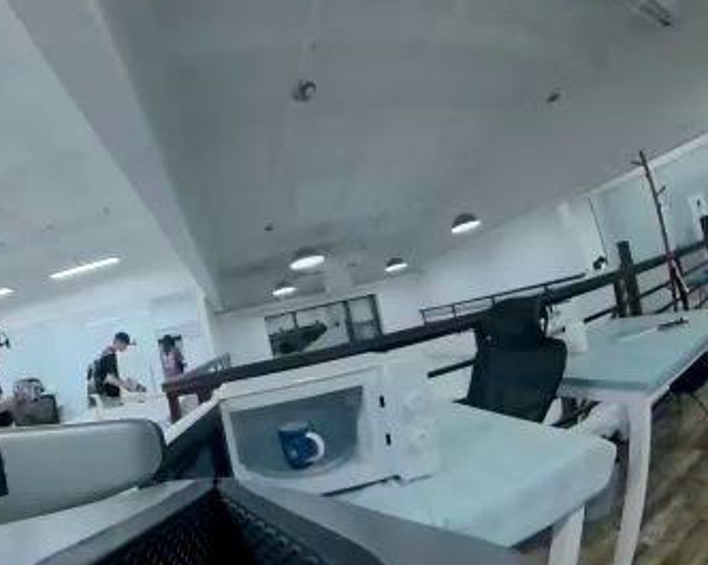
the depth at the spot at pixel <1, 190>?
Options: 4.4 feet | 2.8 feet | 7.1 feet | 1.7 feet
7.1 feet

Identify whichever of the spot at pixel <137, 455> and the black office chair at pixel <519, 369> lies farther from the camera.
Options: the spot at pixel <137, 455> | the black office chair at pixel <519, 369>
the black office chair at pixel <519, 369>

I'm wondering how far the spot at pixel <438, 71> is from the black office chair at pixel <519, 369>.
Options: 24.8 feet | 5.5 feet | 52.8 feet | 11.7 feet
11.7 feet

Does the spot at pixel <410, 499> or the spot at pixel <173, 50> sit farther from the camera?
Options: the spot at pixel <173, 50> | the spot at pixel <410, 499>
the spot at pixel <173, 50>

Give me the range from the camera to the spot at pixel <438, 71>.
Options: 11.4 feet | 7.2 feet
11.4 feet

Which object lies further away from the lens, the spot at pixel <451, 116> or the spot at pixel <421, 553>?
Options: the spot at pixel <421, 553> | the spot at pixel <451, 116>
the spot at pixel <451, 116>

